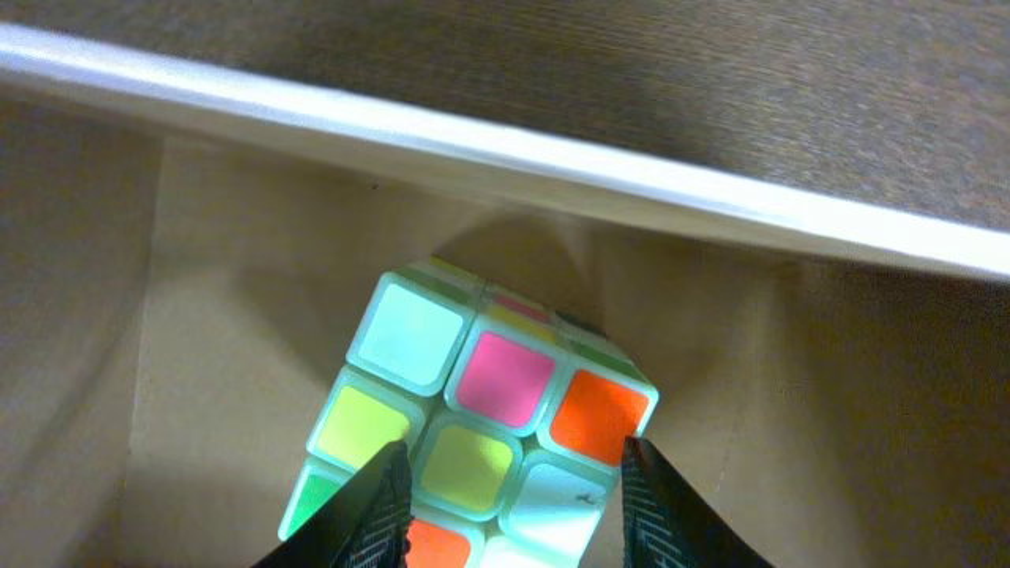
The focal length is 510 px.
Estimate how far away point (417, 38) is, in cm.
14.5
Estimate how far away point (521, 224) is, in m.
0.149
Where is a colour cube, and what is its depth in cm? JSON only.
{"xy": [482, 377], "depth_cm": 11.0}
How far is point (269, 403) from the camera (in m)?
0.156
